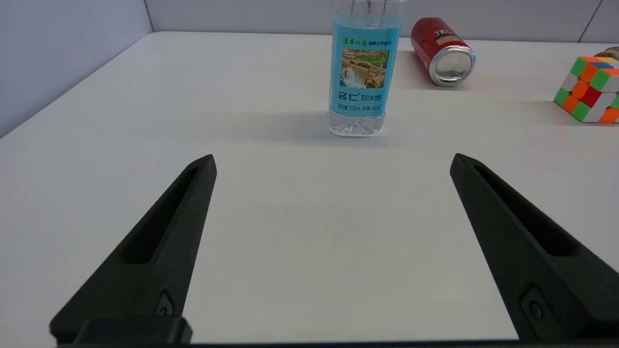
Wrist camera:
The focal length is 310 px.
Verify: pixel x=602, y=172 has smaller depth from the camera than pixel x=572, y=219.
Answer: no
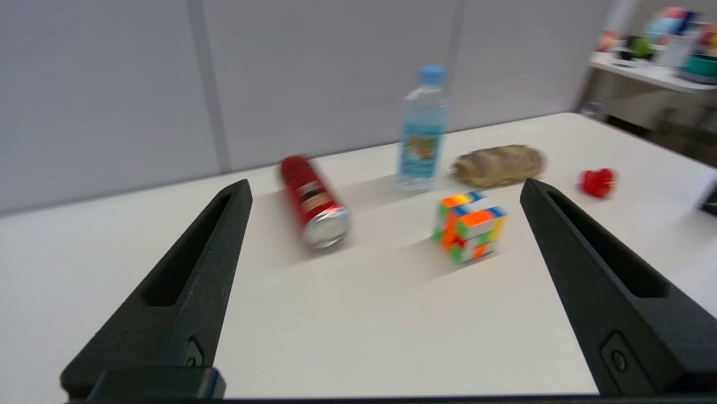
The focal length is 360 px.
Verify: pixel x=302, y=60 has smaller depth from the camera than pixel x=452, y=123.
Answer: yes
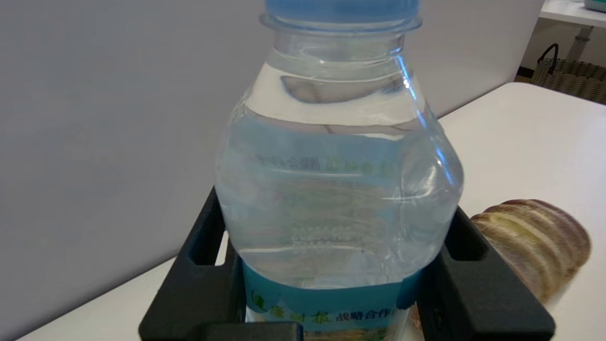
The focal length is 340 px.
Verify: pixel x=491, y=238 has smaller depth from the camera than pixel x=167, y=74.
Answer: no
